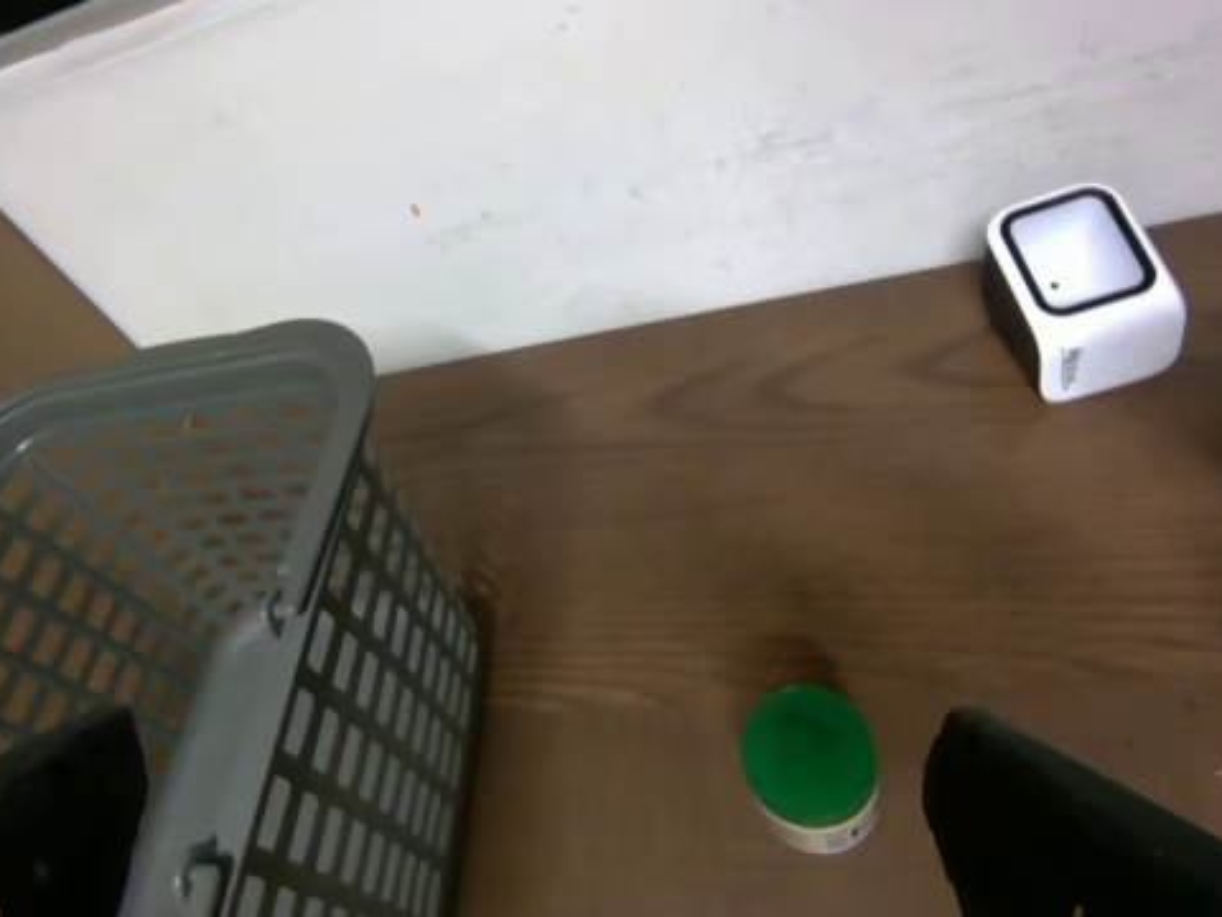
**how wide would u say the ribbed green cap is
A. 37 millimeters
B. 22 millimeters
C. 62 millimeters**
C. 62 millimeters

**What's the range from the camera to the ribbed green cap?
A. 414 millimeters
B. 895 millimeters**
A. 414 millimeters

